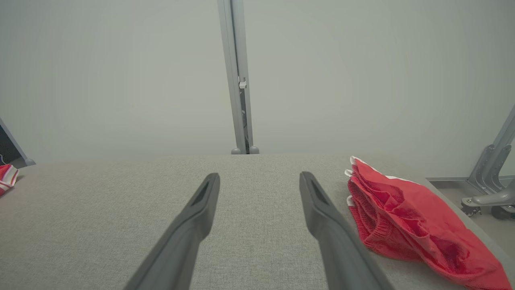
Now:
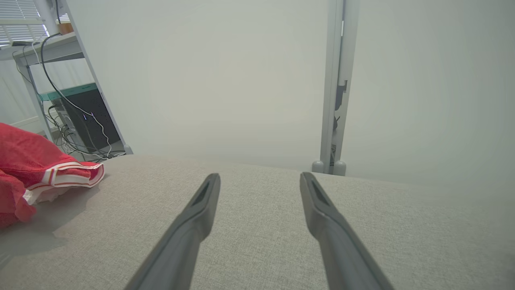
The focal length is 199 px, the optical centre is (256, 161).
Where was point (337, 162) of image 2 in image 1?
[251, 148]
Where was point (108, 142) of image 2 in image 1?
[4, 161]
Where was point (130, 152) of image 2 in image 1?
[33, 164]
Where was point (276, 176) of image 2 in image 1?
[188, 161]
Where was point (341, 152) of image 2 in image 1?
[253, 139]
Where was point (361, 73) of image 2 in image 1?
[255, 72]
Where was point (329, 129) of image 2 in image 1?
[239, 121]
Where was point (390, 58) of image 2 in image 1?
[274, 60]
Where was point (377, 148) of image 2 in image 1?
[278, 133]
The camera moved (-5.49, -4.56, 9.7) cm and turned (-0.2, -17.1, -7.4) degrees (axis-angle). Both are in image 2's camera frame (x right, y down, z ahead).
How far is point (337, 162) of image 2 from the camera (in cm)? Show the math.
In image 1: (251, 148)
Lens distortion: small
With the camera's turn undone = (251, 148) rotated by (0.2, 17.1, 7.4) degrees = (313, 150)
Disparity in x = 313 - 337 = -24 px
Pixels from centre = 313 - 256 = 57 px
Depth = (focal length * move right - pixels from centre * move ahead) / disparity = (199 * (-5.49) - 57 * 9.7) / (-24) = (-1092.51 - 552.9) / (-24) = -1645.41 / (-24) = 68.6 cm
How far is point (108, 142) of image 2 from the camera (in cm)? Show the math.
In image 1: (4, 161)
Lens distortion: too large to triangulate
Depth by eye ≈ 178.8 cm
